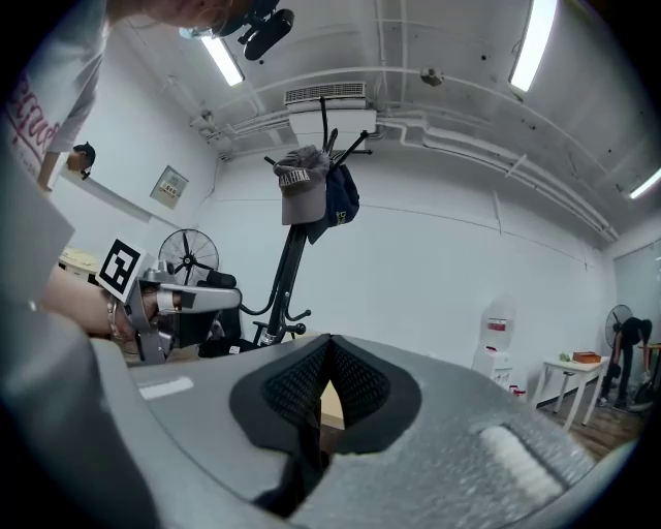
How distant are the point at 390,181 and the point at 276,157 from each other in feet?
5.680

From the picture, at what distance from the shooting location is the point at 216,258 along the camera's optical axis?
1.714 metres

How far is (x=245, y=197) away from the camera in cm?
203.2

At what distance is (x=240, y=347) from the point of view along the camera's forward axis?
3.847 ft

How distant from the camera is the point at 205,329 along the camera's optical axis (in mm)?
174

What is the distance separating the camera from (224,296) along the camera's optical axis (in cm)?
17.3

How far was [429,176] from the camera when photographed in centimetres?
155.3

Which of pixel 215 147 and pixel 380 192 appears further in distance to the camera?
pixel 215 147

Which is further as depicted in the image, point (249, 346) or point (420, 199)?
point (420, 199)

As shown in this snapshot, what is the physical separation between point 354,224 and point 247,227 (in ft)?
4.456

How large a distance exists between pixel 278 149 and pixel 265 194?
2.838 feet

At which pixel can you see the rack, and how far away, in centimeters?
(291, 265), 37.9 centimeters

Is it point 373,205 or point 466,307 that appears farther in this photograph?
point 373,205

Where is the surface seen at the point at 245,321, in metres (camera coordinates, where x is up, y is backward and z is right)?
(-0.679, -1.496, -0.922)

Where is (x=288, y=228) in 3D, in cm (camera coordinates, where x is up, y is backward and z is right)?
(34.4, -173.0, -48.1)

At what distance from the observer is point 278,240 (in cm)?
171.3

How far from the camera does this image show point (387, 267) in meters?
1.403

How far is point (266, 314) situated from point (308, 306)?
17.71 inches
